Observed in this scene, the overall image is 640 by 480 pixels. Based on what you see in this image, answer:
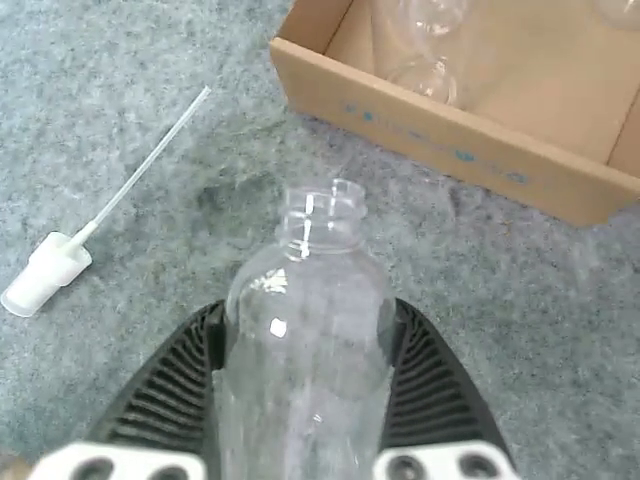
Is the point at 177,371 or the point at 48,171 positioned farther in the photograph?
the point at 48,171

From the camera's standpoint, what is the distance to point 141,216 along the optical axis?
0.834ft

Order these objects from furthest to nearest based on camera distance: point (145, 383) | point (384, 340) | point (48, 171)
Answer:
point (48, 171) > point (384, 340) > point (145, 383)

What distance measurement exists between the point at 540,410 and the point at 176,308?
0.19 metres

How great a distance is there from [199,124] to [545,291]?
8.11 inches

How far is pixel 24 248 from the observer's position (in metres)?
0.26

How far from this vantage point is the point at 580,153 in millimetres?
235

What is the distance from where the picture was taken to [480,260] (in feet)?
0.74

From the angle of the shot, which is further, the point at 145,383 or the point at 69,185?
the point at 69,185

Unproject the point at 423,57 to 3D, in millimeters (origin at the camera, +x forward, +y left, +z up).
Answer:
(252, -52, 102)

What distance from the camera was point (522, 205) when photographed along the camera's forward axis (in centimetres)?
23.1

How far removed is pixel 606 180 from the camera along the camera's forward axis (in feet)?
0.55

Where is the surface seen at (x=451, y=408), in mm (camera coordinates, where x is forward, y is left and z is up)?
(90, -24, -33)

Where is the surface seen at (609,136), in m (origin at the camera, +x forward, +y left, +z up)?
(0.233, -0.144, 0.054)

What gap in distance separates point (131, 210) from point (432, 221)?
0.547 feet

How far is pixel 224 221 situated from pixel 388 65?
0.13 m

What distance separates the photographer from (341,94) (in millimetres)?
215

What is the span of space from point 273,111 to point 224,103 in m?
0.03

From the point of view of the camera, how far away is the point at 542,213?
0.23 m

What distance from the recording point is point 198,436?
0.277 feet

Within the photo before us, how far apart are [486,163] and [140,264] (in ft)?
0.61

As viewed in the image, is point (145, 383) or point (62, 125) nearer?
point (145, 383)

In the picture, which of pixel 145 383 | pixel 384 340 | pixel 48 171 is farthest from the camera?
pixel 48 171
